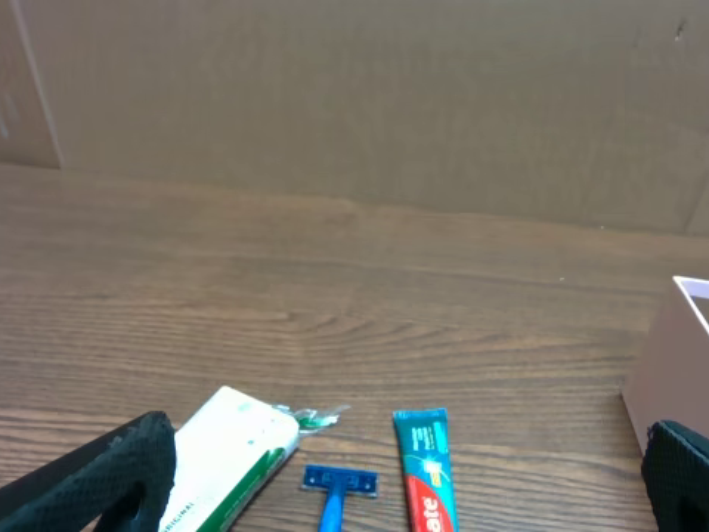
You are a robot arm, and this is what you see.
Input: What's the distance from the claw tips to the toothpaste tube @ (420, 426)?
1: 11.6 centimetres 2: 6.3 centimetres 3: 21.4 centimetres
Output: 3
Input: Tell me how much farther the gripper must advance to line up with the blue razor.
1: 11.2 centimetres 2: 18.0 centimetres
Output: 1
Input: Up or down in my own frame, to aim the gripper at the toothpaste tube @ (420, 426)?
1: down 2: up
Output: 1
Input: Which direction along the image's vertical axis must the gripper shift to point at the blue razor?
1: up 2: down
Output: 2
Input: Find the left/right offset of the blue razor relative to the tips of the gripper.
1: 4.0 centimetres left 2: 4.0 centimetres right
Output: 1
